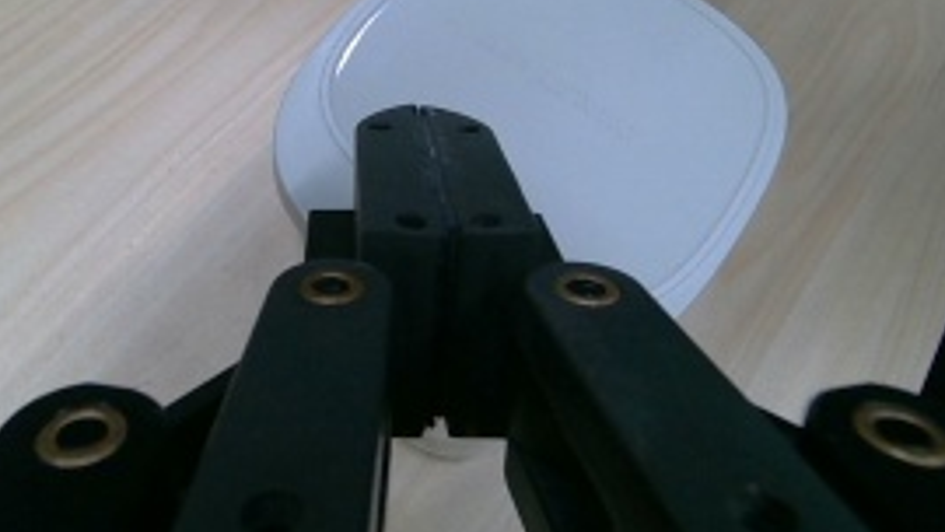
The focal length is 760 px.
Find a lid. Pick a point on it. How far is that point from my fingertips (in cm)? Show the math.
Where the fingertips would meet: pixel (435, 189), depth ≈ 11.2 cm
Lid: pixel (519, 29), depth ≈ 12.6 cm
Forward = object depth - fingertip depth = 12.6 - 11.2 = 1.4 cm
Right of the fingertips ≈ 1.5 cm
Down from the fingertips ≈ -2.6 cm
Distance = √(forward² + right² + down²) = √(1.4² + 1.5² + (-2.6)²) = 3.3 cm
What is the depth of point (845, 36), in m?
0.309
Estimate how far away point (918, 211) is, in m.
0.270
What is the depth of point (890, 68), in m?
0.303
